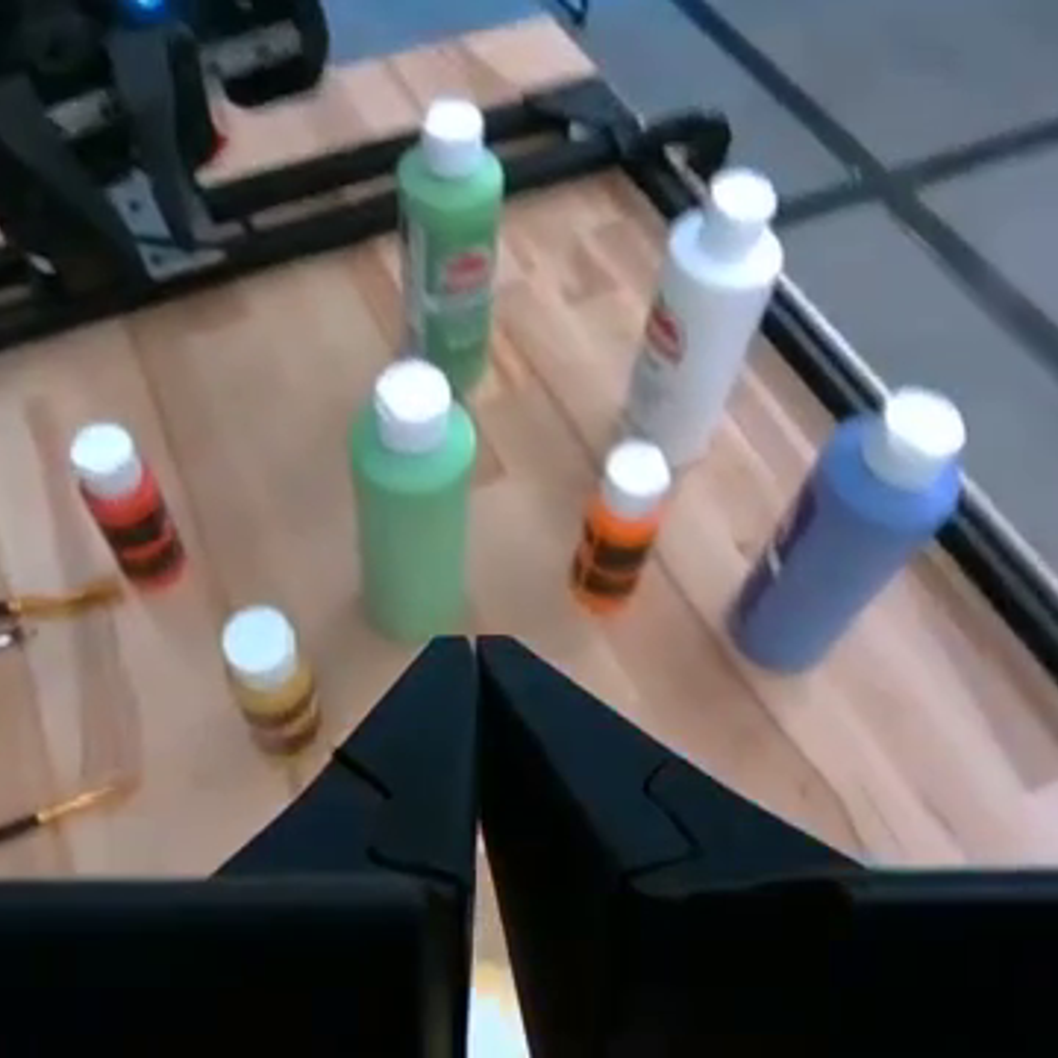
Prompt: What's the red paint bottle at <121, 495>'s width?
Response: ~1.3 in

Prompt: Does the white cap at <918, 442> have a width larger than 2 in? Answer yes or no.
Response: no

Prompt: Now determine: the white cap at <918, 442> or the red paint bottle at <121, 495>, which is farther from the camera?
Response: the red paint bottle

